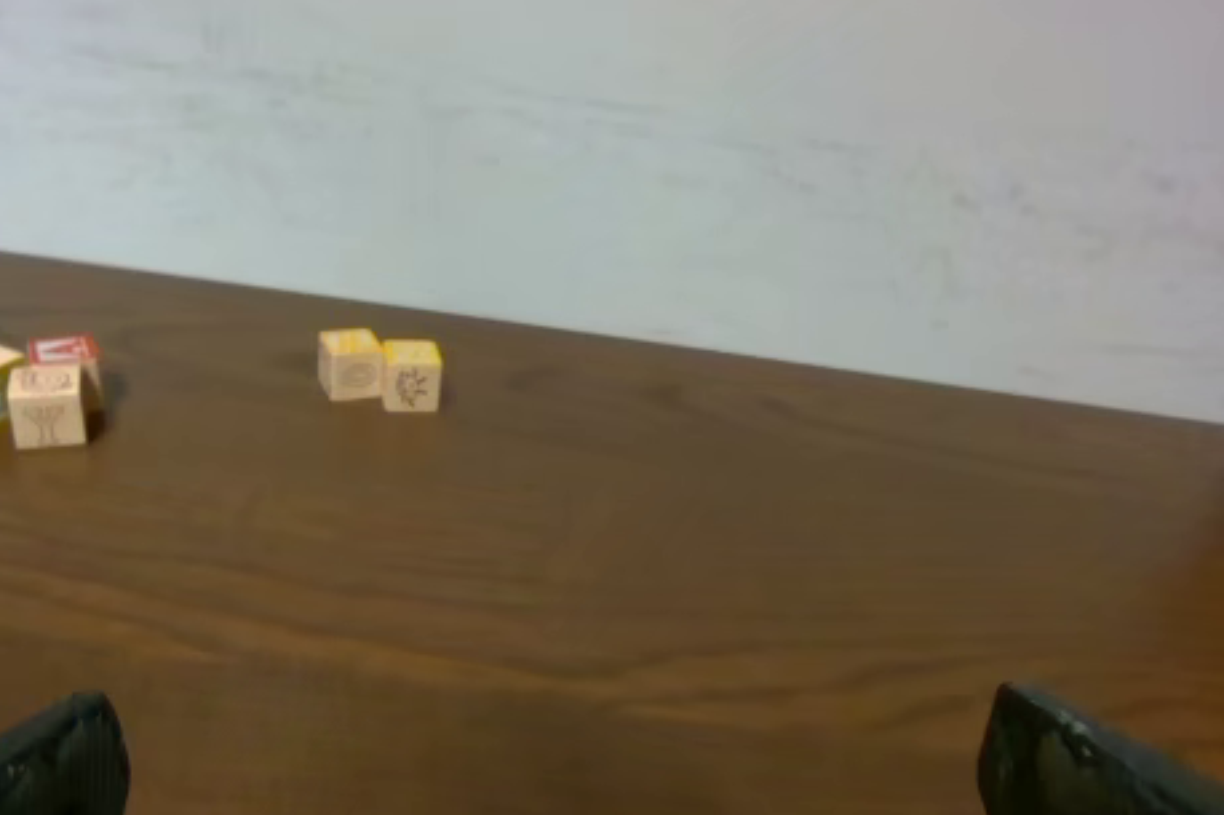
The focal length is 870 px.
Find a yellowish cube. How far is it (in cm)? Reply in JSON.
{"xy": [410, 354], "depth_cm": 46.9}
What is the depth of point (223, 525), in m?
0.376
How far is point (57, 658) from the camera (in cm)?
30.2
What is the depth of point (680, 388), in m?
0.551
